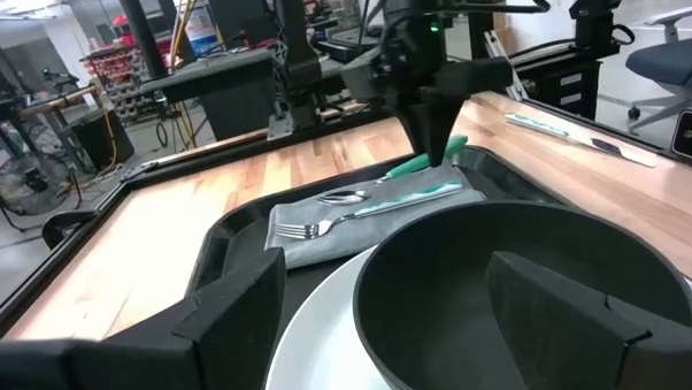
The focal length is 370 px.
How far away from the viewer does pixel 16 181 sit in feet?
10.030

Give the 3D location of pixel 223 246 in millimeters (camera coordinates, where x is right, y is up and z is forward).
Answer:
(-144, -61, 442)

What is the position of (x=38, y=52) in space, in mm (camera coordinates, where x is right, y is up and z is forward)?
(-2991, 1387, 3655)

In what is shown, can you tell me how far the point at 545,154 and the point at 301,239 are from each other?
315 millimetres

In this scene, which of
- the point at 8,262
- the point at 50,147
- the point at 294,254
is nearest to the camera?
the point at 294,254

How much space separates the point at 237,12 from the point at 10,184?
3035 mm

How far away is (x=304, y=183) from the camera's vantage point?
552 millimetres

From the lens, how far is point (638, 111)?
2021mm

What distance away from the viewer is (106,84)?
3745 mm

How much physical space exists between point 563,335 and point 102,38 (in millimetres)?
4994

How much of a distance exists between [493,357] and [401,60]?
26.1 centimetres

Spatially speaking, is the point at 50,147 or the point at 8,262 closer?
the point at 8,262

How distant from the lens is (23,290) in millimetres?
445

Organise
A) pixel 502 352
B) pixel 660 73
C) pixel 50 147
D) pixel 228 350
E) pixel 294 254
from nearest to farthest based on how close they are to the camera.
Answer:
pixel 228 350 < pixel 502 352 < pixel 294 254 < pixel 660 73 < pixel 50 147

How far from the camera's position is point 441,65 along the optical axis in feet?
1.150

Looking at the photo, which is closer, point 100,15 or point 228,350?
point 228,350

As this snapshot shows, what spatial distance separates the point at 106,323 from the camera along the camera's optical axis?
0.377 m

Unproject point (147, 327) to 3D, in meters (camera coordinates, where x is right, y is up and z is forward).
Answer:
(-0.033, -0.022, 0.061)

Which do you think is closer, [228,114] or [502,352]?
[502,352]

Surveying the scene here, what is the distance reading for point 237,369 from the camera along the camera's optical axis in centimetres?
7.3

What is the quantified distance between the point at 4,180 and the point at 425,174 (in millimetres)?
3838

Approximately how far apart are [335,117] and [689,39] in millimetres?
2171

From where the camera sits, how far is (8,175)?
3033mm
